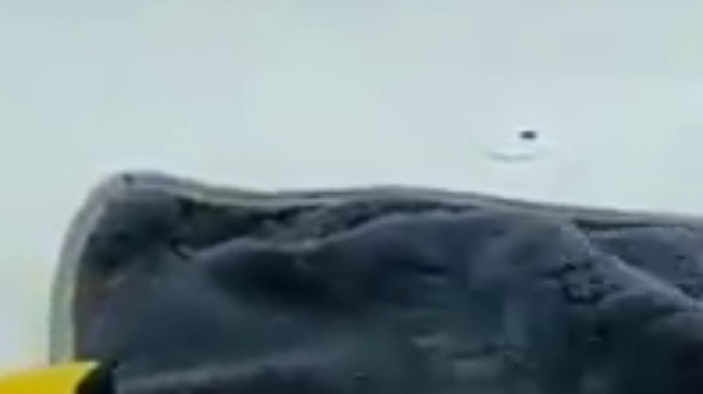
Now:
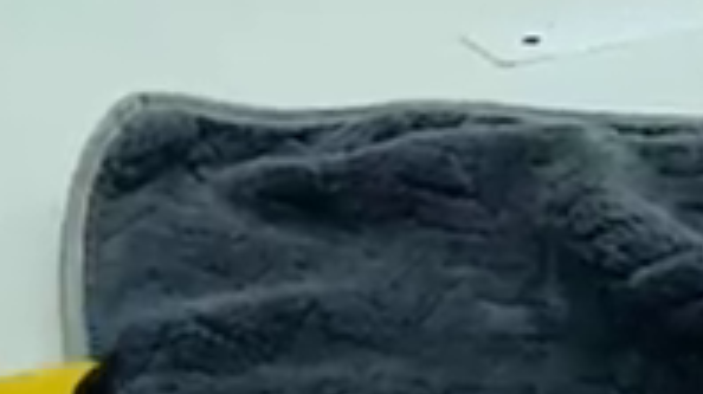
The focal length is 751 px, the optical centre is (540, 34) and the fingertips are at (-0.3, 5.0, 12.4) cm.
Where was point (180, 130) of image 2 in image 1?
[161, 209]
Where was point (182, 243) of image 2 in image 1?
[166, 318]
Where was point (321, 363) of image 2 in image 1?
out of view
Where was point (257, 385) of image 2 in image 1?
out of view
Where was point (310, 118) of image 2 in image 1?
[290, 200]
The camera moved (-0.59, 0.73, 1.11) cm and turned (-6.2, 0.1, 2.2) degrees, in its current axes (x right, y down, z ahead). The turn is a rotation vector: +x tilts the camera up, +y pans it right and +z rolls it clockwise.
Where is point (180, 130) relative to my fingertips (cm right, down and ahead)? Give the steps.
Match in image 1: (161, 209)
Lens distortion: too large to triangulate
Estimated depth: about 25.9 cm
Right of the camera: about -13.6 cm
Down from the camera: about 3.6 cm
From the fingertips = (right, down, depth) - fingertips = (-13.6, 3.6, 25.9) - (-0.3, 5.0, 12.4) = (-13.3, -1.4, 13.5) cm
Between the fingers? no
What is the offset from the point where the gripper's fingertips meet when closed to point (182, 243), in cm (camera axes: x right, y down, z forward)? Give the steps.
Match in image 1: (166, 318)
Lens distortion: too large to triangulate
Estimated depth: about 21.7 cm
Right of the camera: about -11.6 cm
Down from the camera: about 6.8 cm
From the fingertips = (right, down, depth) - fingertips = (-11.6, 6.8, 21.7) - (-0.3, 5.0, 12.4) = (-11.3, 1.8, 9.3) cm
Between the fingers? no
